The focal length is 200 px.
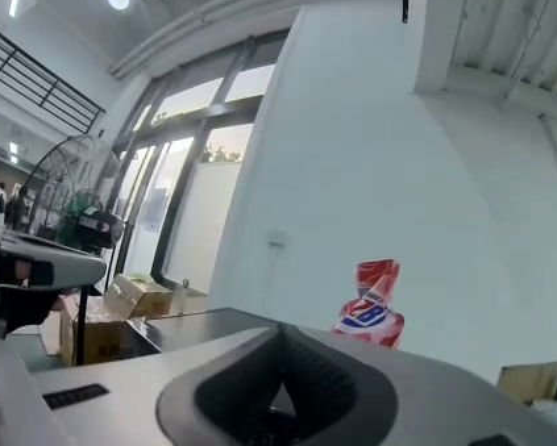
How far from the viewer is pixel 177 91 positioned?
9.555ft

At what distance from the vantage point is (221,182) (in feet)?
6.184

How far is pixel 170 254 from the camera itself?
1849 mm

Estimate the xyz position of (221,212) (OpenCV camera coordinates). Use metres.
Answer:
(-0.515, -0.096, 1.763)

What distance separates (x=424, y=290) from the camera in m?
0.800

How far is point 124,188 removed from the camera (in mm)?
2519

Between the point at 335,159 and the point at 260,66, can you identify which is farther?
the point at 260,66

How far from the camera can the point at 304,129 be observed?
4.300ft

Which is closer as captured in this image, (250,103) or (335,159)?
(335,159)

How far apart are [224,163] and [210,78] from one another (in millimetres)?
1910

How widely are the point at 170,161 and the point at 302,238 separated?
7.020ft

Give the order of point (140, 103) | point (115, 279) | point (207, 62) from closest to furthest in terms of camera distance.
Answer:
point (115, 279)
point (207, 62)
point (140, 103)

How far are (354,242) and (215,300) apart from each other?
2.961ft

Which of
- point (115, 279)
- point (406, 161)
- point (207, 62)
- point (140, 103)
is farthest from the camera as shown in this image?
point (140, 103)

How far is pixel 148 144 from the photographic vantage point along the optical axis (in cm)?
264.0

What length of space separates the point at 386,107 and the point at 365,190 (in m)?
0.674

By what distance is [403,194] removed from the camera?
967mm

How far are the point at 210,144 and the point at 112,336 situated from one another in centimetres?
205.2

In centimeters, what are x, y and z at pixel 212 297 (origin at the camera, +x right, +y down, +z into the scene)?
(-41.9, 47.5, 117.5)

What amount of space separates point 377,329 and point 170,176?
2524 millimetres

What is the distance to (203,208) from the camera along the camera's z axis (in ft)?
6.108

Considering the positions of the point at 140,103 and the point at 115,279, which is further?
the point at 140,103

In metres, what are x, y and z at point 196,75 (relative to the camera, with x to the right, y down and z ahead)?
(-1.429, -2.580, 2.872)
